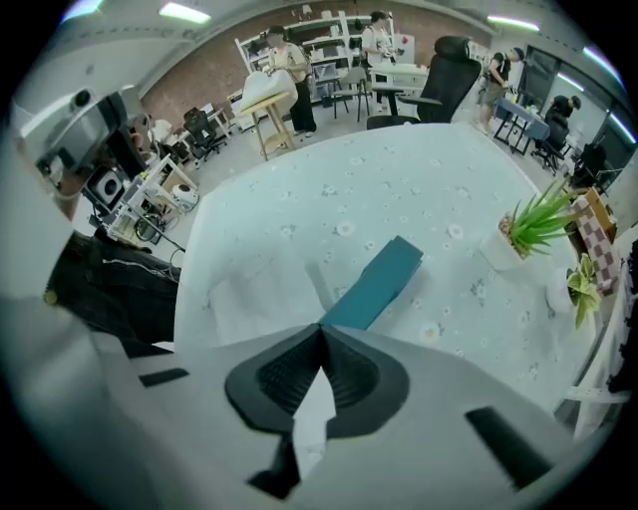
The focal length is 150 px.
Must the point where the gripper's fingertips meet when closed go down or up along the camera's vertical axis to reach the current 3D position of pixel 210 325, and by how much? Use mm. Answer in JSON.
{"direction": "down", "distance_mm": 55}

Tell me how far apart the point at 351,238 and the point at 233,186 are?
0.295 m

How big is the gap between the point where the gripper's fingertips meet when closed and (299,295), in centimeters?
6.1

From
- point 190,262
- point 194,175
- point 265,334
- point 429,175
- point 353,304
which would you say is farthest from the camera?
point 194,175

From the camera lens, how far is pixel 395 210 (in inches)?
7.26

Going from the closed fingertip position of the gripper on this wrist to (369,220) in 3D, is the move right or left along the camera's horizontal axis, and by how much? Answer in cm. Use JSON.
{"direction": "right", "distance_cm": 7.0}

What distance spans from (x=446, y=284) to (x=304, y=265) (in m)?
0.165

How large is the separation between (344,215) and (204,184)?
300.0 centimetres

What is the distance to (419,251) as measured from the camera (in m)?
0.120

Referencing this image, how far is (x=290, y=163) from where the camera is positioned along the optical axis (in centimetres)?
28.5

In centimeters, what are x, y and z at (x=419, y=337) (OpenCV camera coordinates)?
(9.8, 8.7, 12.0)

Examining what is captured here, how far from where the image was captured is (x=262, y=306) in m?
0.169

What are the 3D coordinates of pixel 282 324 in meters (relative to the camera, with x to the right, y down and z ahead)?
(-0.042, 0.084, 0.155)

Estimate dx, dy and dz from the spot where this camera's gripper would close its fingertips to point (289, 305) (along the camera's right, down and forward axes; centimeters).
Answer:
(-2.8, 1.1, 5.6)

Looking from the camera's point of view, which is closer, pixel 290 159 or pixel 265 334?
pixel 265 334

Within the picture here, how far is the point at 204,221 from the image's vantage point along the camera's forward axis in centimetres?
27.3

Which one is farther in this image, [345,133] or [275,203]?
[345,133]

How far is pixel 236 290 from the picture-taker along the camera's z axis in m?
0.186

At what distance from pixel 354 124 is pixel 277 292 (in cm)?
267.0

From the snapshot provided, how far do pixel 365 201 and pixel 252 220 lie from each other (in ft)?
0.592

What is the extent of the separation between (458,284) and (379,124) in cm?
130.9

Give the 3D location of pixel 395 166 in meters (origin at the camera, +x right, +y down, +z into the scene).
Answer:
(0.128, -0.142, 0.220)

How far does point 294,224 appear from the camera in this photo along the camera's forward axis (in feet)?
0.690

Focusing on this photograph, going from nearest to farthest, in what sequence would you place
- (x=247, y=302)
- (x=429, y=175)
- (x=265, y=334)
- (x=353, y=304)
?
(x=353, y=304) → (x=265, y=334) → (x=247, y=302) → (x=429, y=175)

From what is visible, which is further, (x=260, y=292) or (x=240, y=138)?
(x=240, y=138)

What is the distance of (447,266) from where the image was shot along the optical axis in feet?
0.459

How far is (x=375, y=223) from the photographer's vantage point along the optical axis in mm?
183
